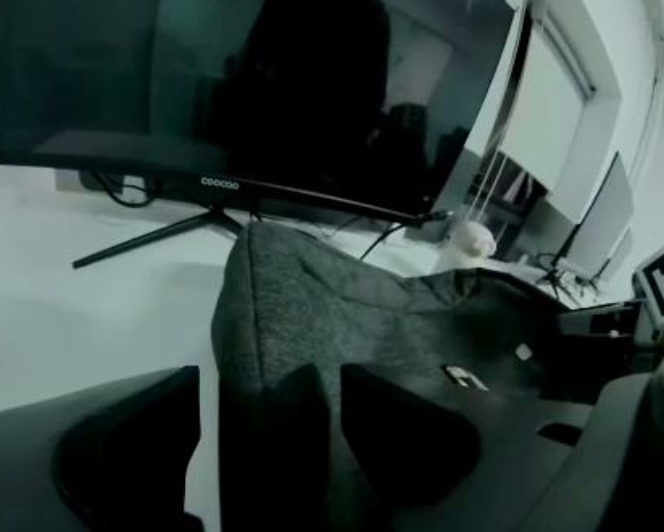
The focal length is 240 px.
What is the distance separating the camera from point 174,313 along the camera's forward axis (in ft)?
0.701

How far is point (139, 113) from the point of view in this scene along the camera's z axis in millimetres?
164

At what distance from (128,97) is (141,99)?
0.014 metres

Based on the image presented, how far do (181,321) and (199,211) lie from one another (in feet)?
0.744

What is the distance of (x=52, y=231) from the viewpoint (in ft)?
0.649

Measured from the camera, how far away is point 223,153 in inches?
8.89

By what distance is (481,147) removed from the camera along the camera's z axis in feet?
2.473

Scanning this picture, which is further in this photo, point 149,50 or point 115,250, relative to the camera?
point 115,250

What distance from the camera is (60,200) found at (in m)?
0.245

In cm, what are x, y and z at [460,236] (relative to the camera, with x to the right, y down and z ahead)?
(21.8, -4.7, 40.9)

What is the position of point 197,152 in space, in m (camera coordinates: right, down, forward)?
(-0.138, -0.122, 0.214)

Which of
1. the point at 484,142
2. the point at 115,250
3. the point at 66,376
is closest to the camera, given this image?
the point at 66,376

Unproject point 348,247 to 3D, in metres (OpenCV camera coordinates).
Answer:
(0.033, -0.036, 0.478)

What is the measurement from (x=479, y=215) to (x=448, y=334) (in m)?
1.053

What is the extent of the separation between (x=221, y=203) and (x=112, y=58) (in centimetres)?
26.8

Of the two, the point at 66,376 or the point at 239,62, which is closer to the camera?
the point at 66,376

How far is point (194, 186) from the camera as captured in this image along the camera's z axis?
0.238 meters

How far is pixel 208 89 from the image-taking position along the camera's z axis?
0.584 ft

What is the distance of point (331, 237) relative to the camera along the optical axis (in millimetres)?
478

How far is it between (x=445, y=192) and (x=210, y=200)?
1.628 feet

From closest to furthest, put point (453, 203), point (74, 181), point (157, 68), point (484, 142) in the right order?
point (157, 68) → point (74, 181) → point (453, 203) → point (484, 142)

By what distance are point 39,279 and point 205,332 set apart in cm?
21.1

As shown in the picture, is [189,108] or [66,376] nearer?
[66,376]
